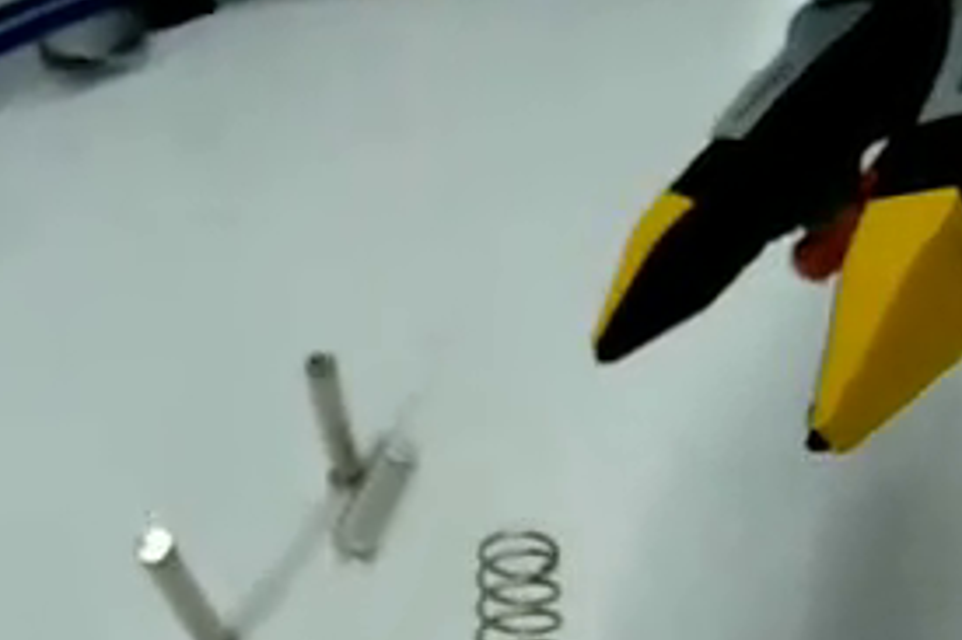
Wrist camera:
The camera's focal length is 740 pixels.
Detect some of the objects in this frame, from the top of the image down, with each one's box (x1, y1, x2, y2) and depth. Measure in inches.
silver metal cylinder: [304, 353, 367, 490], 11.0 in
silver metal cylinder: [332, 437, 416, 560], 10.3 in

